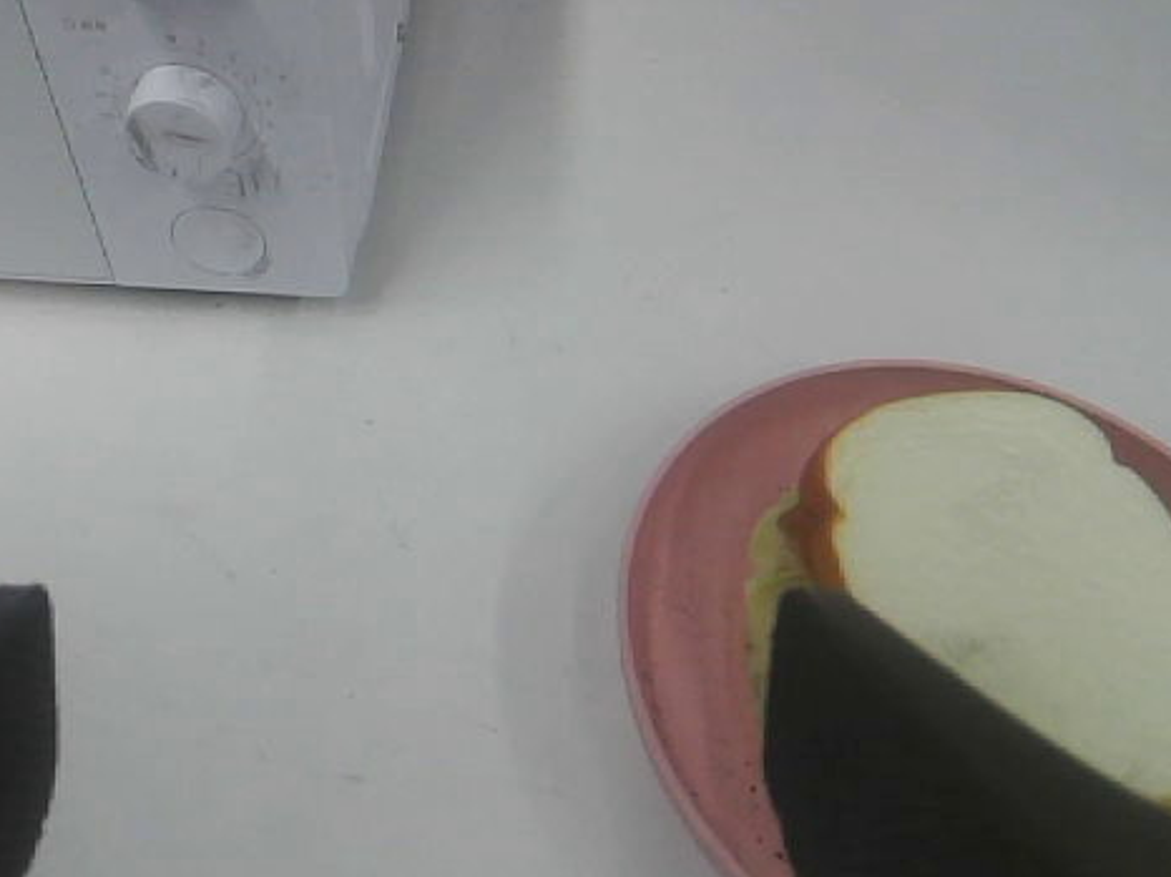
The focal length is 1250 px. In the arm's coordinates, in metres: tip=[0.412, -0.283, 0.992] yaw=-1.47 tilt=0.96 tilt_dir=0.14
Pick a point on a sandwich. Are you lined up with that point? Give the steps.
Sandwich: at (1008, 551)
Spot straight below the gripper: below the picture
Gap right in the picture: about 0.164 m
Gap up in the picture: about 0.114 m
Picture right, in the arm's axes = (cos(yaw), sin(yaw)) = (cos(-1.47), sin(-1.47)) = (0.101, -0.995)
Picture up, in the arm's axes = (-sin(yaw), cos(yaw)) = (0.995, 0.101)
Move = gap right * picture right + gap up * picture up = 0.164 * (0.101, -0.995) + 0.114 * (0.995, 0.101) = (0.130, -0.152) m
Goal = tip + move = (0.412, -0.283) + (0.130, -0.152) = (0.542, -0.435) m
Distance to move = sqrt(0.130^2 + (-0.152)^2) = 0.200 m
Lined up (within 0.02 m)? 0.200 >= 0.02, so no
